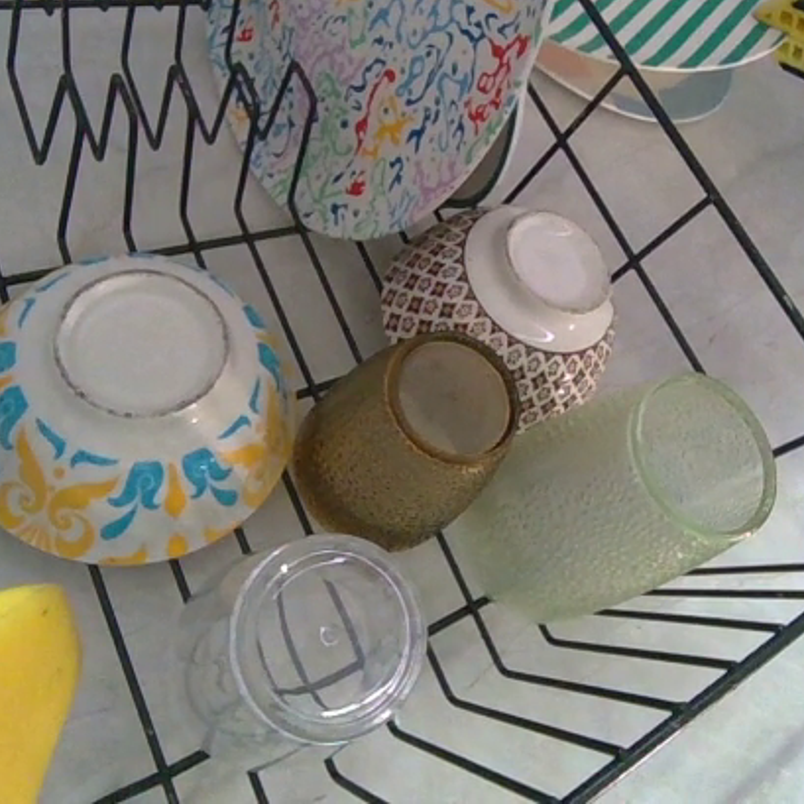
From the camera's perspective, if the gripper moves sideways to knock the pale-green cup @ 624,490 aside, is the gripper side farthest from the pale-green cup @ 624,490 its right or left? left
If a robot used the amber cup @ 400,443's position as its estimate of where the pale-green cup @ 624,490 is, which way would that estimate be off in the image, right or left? left
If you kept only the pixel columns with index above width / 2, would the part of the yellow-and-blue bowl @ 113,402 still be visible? no
